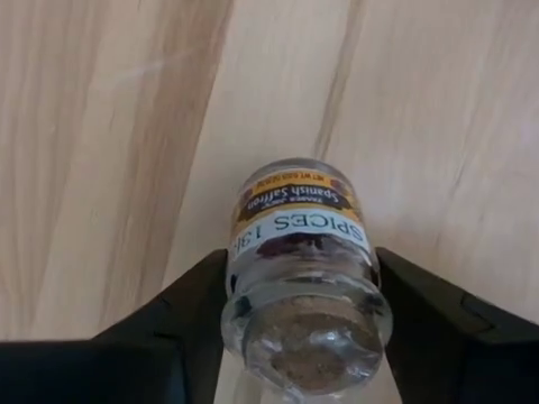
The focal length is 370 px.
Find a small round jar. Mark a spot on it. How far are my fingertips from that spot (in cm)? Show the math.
Where the fingertips would meet: at (296, 264), depth: about 10.9 cm
Small round jar: at (302, 285), depth: about 7.3 cm
Ahead = object depth - fingertip depth = 7.3 - 10.9 = -3.6 cm
Right of the fingertips: about -0.2 cm
Down from the fingertips: about -0.2 cm
Total distance = sqrt(ahead^2 + right^2 + down^2) = sqrt((-3.6)^2 + (-0.2)^2 + (-0.2)^2) = 3.6 cm
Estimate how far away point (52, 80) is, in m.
0.135
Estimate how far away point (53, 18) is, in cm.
13.4
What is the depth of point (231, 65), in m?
0.130
